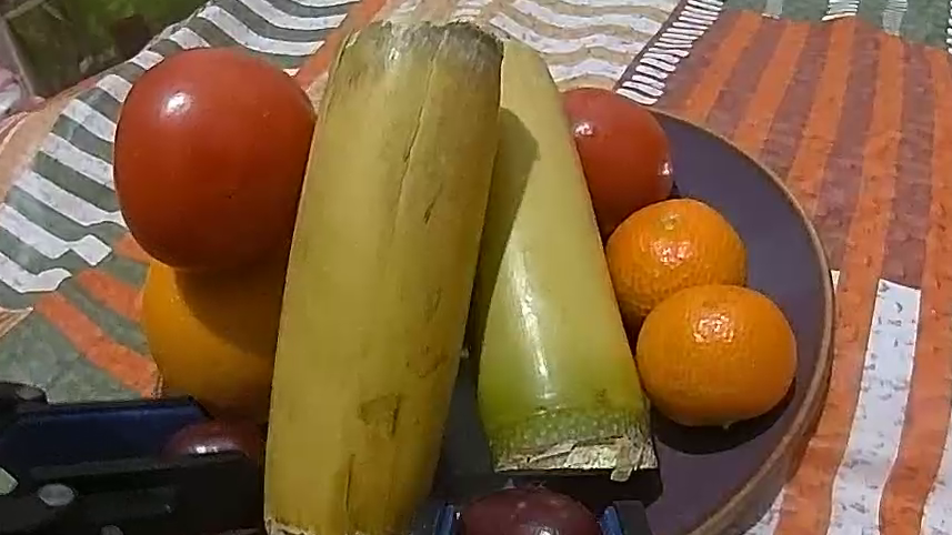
**Question:** Would a small pan to the left move the small mandarin @ (718, 351) closer to the edge of the picture?
**Answer:** yes

**Question:** Measuring each object's horizontal distance from the right edge of the image, which is farther, the glossy tomato @ (211, 131) or the small mandarin @ (718, 351)?
**Answer:** the glossy tomato

**Question:** Switching this landscape shot to portrait by rotating it 90 degrees to the right, is the red tomato @ (625, 155) below or above the glossy tomato @ (211, 131)?
**Answer:** below

**Question:** Suppose you stand behind the camera facing the same way. Which shoulder, left or right, is the red tomato @ (625, 155) closer to?
**Answer:** right

**Question:** Would cropping away the right half of this picture keep the part of the dark plate @ (711, 482) in view?
**Answer:** no

